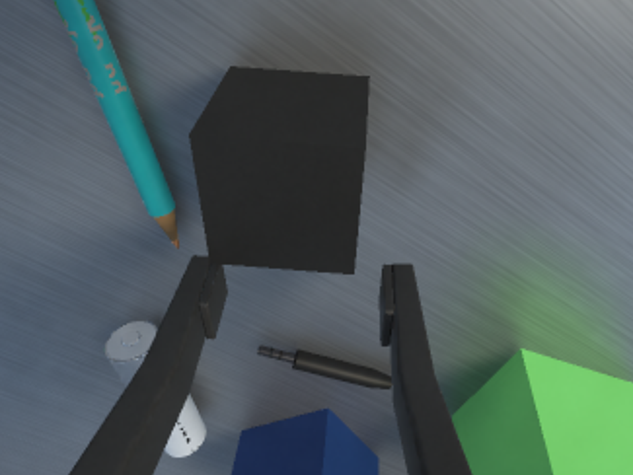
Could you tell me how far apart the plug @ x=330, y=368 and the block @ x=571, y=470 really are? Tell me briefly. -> My estimate is 8.2 centimetres.
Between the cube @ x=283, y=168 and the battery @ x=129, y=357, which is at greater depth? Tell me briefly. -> the battery
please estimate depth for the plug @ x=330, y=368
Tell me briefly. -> 18.4 centimetres, roughly.
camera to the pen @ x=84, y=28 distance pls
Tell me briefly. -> The depth is 11.0 centimetres.
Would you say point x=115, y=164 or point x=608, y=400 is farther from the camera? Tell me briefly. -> Point x=608, y=400, I'd say.
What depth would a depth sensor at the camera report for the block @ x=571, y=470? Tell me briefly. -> That's 14.5 centimetres.
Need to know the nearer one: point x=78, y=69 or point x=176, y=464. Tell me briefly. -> I'd say point x=78, y=69.
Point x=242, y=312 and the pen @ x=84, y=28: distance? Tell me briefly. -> The distance is about 10.0 centimetres.
